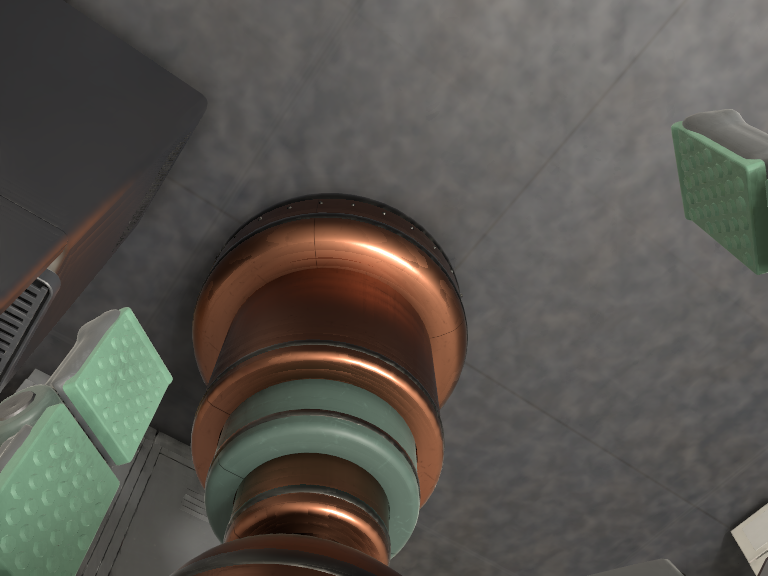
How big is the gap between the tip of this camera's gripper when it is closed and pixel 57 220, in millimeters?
586

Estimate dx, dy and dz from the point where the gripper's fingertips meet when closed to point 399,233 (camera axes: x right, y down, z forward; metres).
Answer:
(0.023, -0.089, 1.021)

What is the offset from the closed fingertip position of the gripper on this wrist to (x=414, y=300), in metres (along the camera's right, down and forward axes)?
(0.050, 0.028, 1.019)

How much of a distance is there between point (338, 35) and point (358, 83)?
8.8cm

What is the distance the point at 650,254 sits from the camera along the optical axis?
137.2 centimetres

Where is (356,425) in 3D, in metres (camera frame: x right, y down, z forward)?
(-0.035, 0.177, 0.875)

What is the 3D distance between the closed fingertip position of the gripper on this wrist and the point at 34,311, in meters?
0.58

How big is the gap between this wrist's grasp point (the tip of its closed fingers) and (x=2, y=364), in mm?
637

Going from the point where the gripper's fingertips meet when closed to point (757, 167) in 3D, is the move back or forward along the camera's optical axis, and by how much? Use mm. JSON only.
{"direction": "back", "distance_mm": 45}

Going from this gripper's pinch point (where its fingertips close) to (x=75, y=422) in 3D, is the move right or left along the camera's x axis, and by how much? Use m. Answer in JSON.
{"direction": "left", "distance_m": 0.068}

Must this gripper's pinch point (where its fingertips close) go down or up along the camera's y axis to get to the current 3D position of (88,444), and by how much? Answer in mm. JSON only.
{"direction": "down", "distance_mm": 40}

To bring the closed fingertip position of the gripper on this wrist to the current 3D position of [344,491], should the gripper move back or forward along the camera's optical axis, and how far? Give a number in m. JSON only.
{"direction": "forward", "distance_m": 0.657}

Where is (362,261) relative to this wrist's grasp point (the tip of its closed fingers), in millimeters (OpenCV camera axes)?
(-40, -39, 984)

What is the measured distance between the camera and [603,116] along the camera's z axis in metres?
1.24

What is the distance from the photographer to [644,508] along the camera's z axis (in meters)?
1.70

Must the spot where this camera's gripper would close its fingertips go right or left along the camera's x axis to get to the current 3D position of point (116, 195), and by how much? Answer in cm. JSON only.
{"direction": "left", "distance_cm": 31.0}

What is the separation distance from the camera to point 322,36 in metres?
1.17

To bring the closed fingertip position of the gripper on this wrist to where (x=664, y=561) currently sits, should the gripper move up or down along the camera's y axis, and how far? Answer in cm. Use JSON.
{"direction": "down", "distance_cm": 2.7}

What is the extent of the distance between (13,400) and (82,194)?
63.4cm

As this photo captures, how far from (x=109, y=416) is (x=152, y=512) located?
1.36 metres
